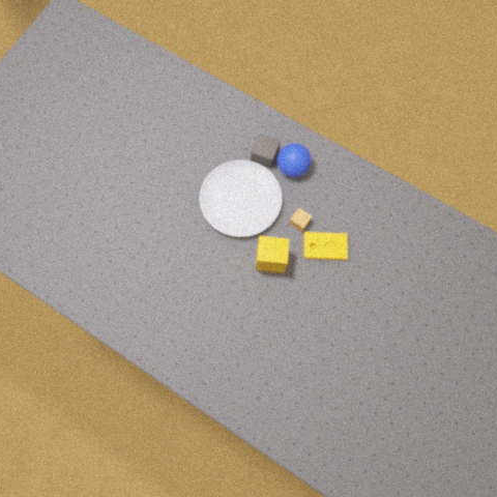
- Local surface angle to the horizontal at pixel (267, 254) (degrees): 0
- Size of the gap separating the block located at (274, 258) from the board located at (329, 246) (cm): 3
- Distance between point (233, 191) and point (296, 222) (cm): 12
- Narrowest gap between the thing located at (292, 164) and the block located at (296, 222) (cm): 6
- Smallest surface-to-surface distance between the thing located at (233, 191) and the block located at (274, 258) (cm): 2
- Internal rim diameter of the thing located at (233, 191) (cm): 13
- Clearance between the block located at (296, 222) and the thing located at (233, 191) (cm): 2
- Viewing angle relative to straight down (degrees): 17
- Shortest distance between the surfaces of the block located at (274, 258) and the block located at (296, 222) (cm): 4
